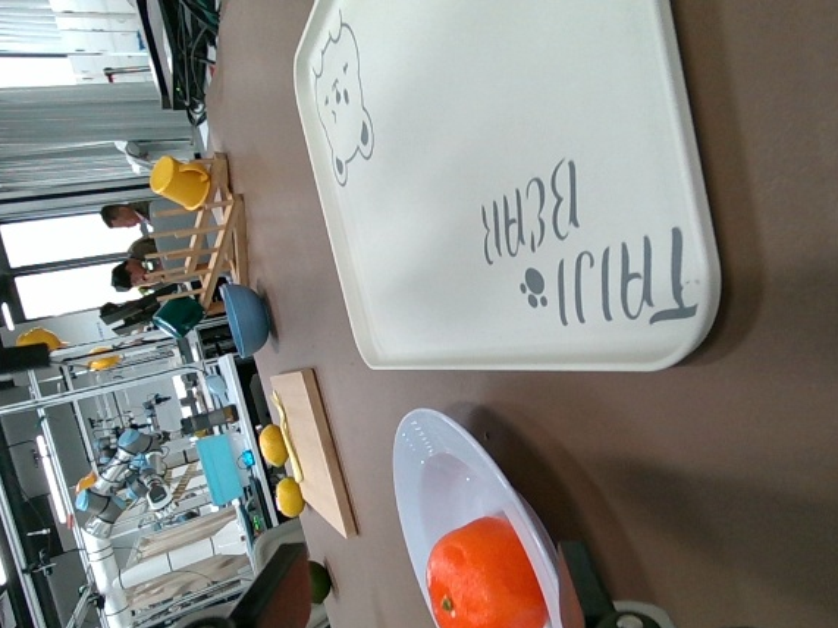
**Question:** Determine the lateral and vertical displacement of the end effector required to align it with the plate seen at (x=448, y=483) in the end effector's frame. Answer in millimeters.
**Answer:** The alignment correction needed for the plate seen at (x=448, y=483) in gripper coordinates is 2 mm to the left and 54 mm down.

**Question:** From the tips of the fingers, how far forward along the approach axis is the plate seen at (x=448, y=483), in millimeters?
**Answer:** 219 mm in the pointing direction.

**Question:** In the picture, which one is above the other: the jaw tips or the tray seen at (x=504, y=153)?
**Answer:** The tray seen at (x=504, y=153) appears above the jaw tips in the picture.

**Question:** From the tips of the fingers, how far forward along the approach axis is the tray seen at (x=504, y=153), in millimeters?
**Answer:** 117 mm in the pointing direction.

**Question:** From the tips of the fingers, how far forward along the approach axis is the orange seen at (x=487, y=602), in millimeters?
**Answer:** 130 mm in the pointing direction.

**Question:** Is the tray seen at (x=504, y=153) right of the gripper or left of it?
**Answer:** Should be right.

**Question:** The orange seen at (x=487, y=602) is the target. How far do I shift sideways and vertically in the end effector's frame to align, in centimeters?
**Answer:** Move the gripper 2.1 cm to the right and 8.9 cm down.

